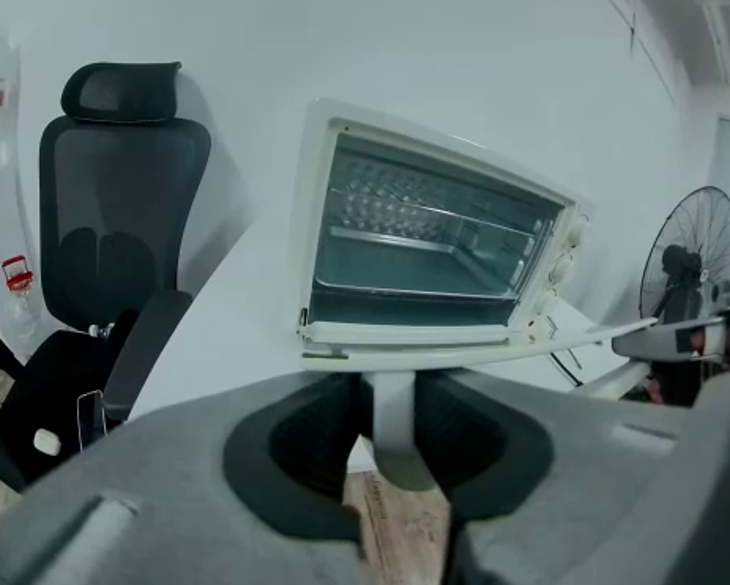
Q: distance between the spot at [409, 33] and the spot at [230, 185]?
a) 643 mm
b) 2045 mm
c) 1146 mm
a

what's the gap in depth from the spot at [476, 295] to the spot at [230, 185]
a) 230 mm
b) 49 mm
c) 106 mm
a

If you stretched a string from the spot at [476, 295] straight to the spot at [585, 158], how long would it be?
a) 1012 mm
b) 1471 mm
a

I need to know if the spot at [585, 158] is closer than 400 mm to the camera.
a) Yes
b) No
b

How far from the camera would you say the spot at [294, 153] is?
a) 1104 mm
b) 546 mm
c) 2231 mm
b

